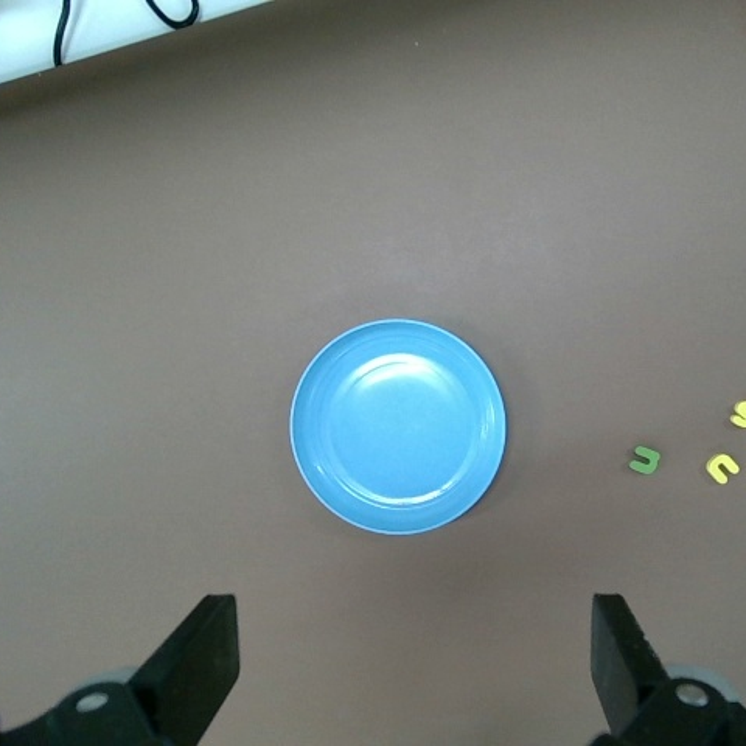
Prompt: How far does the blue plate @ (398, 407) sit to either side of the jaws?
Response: left: 4.3 centimeters

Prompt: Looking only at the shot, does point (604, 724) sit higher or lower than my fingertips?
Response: lower

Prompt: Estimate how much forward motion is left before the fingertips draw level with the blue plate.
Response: 40.5 centimeters

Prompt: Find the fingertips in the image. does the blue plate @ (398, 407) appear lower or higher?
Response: higher

